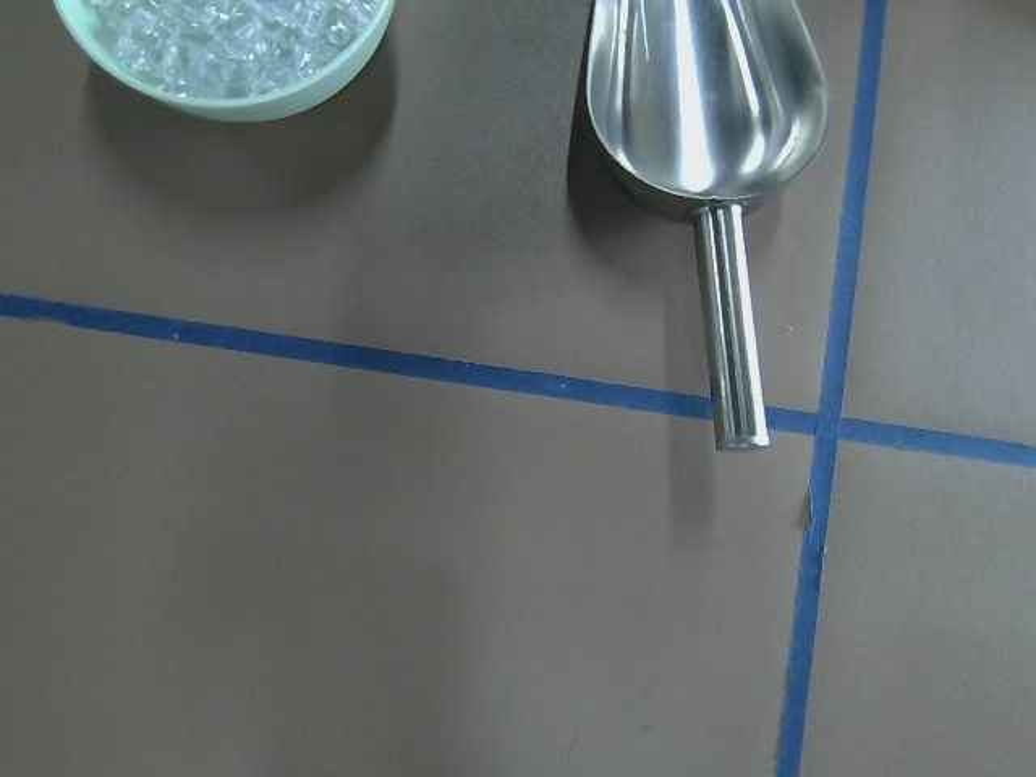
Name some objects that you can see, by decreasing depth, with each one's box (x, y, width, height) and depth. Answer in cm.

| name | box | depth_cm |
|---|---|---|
| metal scoop | [586, 0, 241, 448] | 31.3 |
| light green bowl | [55, 0, 340, 121] | 28.0 |

